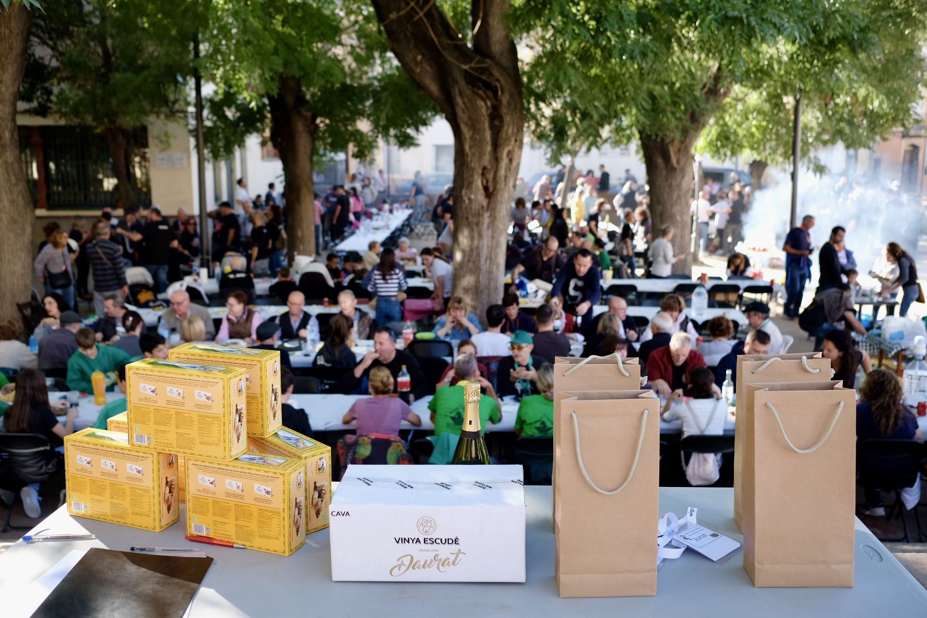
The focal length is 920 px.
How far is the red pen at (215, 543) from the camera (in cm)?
292.4
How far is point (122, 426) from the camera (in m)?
3.219
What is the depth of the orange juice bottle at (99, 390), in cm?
694.5
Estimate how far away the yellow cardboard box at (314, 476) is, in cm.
304.7
